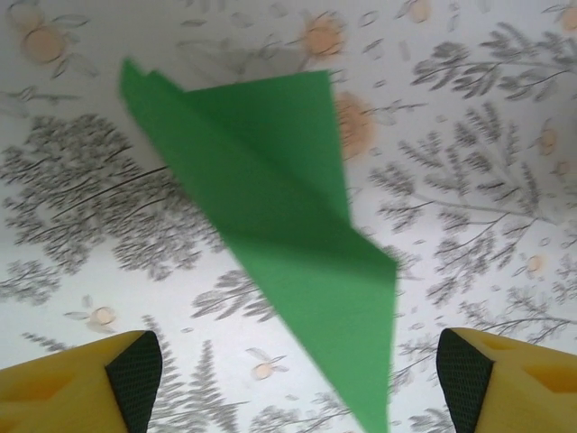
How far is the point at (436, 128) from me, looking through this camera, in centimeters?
Estimated at 16.8 centimeters.
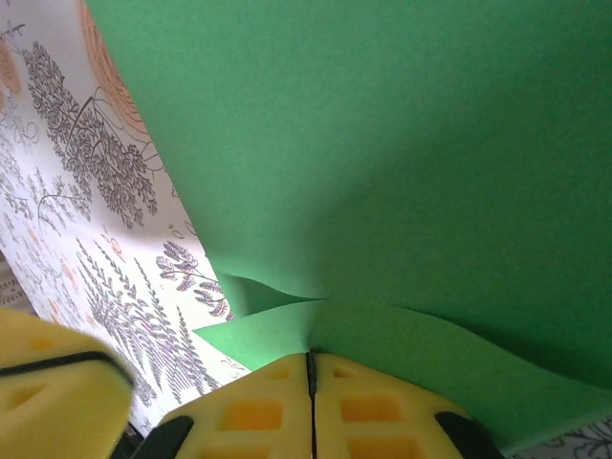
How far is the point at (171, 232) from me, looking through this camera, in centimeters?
Estimated at 11.7 centimeters.
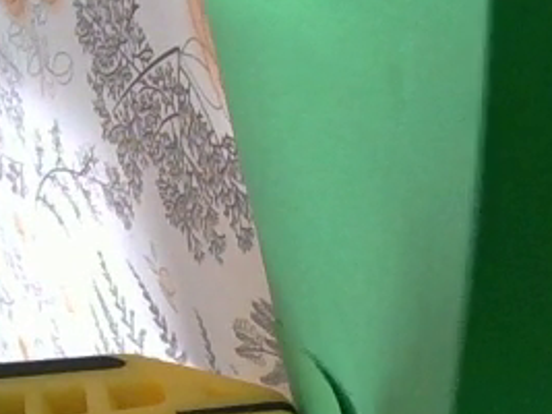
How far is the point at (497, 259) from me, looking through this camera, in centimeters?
Estimated at 8.0 centimeters.
